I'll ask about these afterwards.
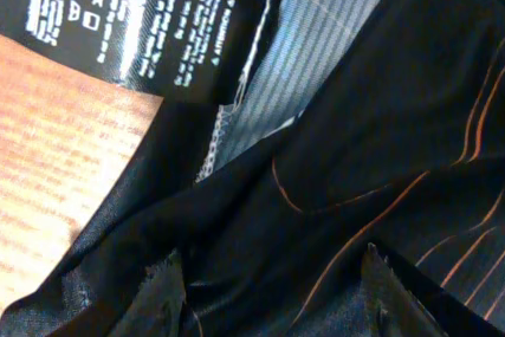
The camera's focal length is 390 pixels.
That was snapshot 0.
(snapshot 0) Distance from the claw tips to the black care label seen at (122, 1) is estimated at 67 millimeters.
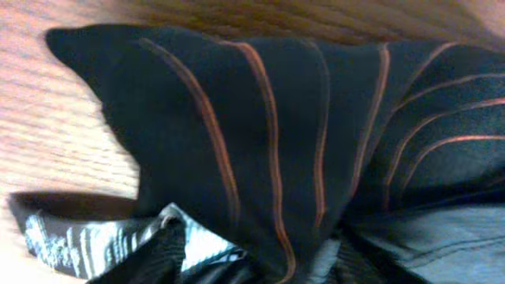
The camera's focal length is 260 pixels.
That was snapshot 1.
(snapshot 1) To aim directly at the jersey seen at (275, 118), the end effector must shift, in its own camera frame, up.
